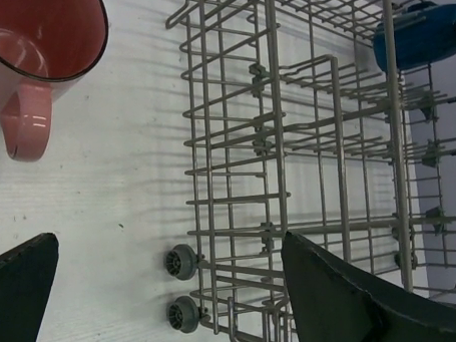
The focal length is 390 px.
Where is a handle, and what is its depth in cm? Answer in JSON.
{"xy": [26, 115], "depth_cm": 22.7}
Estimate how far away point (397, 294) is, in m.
0.086
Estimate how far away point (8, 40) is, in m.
0.318
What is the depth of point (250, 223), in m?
0.476
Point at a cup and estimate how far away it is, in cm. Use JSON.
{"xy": [28, 31], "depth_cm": 31.4}
